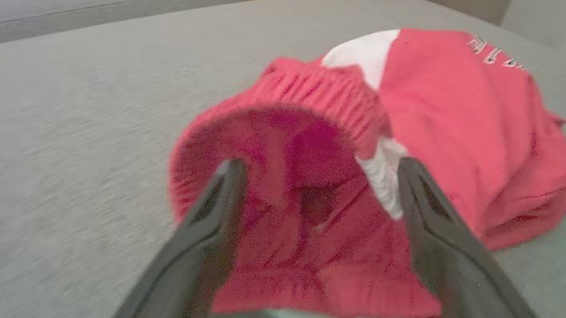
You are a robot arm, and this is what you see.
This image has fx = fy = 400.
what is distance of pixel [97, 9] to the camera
49.7 cm
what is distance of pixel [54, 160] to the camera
20.5 cm
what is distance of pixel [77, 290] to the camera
15.3 cm
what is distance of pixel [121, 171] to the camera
20.3 cm
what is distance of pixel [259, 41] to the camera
36.6 cm
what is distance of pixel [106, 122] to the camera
23.5 cm
